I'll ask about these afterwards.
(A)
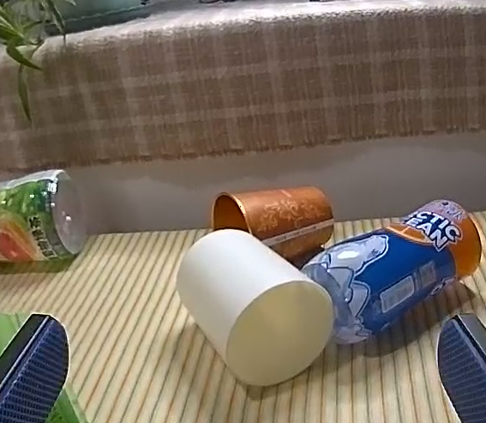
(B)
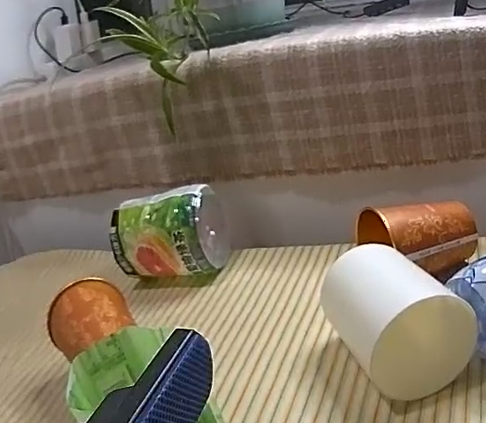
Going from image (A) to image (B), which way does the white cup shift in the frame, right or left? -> Right.
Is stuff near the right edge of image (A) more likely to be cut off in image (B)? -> Yes.
